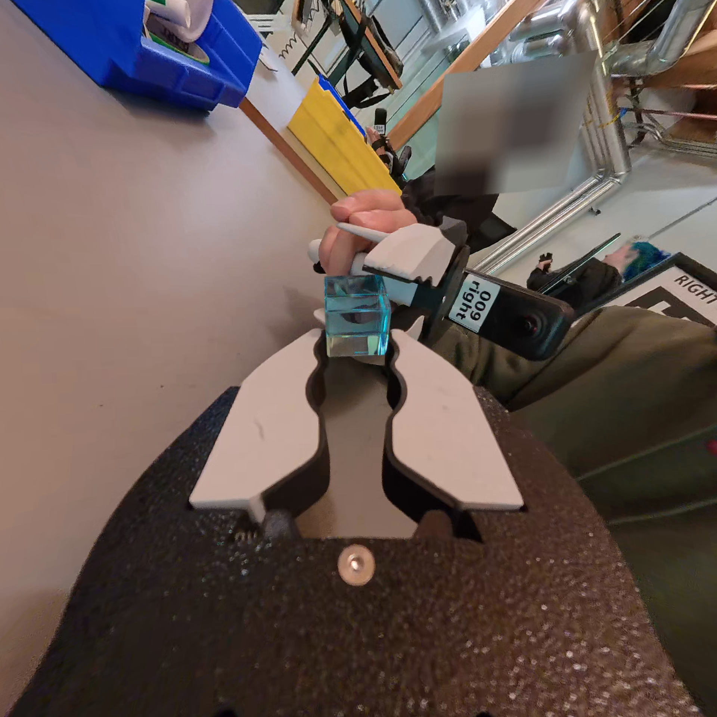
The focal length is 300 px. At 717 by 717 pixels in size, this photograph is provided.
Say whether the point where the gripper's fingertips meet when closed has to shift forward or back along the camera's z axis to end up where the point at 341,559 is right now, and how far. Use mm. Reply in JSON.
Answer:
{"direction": "back", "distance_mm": 93}

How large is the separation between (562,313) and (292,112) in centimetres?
91.3

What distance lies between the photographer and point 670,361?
318 mm

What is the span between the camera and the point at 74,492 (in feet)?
0.34

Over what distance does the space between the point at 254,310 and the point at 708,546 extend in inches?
16.11

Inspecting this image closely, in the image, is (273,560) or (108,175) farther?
(108,175)

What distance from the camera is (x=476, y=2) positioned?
12.479ft

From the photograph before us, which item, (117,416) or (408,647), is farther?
(117,416)

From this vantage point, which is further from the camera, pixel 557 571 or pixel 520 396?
pixel 520 396

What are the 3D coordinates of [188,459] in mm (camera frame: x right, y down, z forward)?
(-40, 24, 71)

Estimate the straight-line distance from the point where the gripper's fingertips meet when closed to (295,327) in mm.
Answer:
138

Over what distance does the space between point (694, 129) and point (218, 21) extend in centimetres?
436.0

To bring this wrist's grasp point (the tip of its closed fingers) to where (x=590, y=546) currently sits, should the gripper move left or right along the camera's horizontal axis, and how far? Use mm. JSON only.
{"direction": "right", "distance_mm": 43}

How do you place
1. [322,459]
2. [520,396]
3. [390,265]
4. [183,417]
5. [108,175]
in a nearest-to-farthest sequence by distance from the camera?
[322,459] < [390,265] < [183,417] < [108,175] < [520,396]

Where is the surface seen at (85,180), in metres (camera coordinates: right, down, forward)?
(-0.165, -0.108, 0.182)

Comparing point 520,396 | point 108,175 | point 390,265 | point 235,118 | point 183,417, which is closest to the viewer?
point 390,265

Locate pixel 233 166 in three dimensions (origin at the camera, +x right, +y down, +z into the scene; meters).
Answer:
(-0.147, -0.226, 0.355)

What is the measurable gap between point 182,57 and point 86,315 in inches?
11.24

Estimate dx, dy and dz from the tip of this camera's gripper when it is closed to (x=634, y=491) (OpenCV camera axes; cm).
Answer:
(26.3, 13.7, 14.3)

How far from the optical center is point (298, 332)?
26.8 centimetres

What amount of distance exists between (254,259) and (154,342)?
0.479 ft

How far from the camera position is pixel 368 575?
49 millimetres

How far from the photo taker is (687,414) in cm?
29.1

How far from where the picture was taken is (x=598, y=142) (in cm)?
300.3

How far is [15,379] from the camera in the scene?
109mm

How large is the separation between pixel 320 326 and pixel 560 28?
3909 mm

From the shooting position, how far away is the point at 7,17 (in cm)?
20.7
